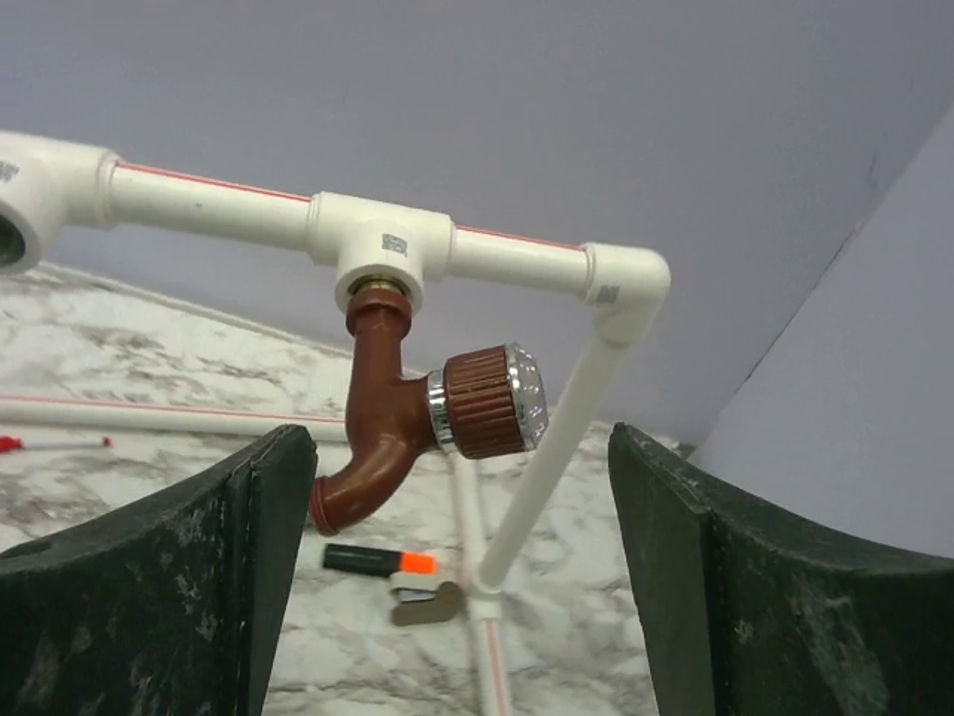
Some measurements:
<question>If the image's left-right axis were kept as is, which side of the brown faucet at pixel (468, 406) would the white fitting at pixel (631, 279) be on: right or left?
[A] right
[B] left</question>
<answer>A</answer>
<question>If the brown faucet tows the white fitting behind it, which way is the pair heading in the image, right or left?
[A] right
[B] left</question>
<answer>B</answer>
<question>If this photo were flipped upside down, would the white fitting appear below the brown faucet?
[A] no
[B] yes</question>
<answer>B</answer>
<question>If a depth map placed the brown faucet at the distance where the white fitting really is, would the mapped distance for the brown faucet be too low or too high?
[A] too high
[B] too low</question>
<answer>A</answer>
